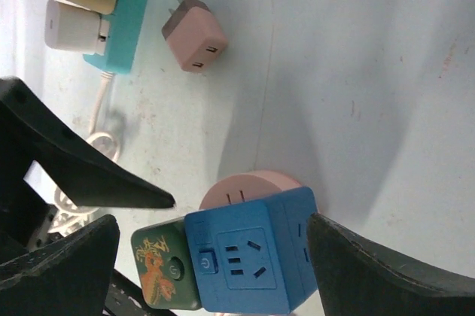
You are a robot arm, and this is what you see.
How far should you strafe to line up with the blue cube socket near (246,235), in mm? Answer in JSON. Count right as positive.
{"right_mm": 18}
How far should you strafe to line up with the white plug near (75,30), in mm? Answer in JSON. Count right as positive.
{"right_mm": -131}
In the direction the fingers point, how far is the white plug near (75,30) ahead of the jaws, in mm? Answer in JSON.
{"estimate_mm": 228}
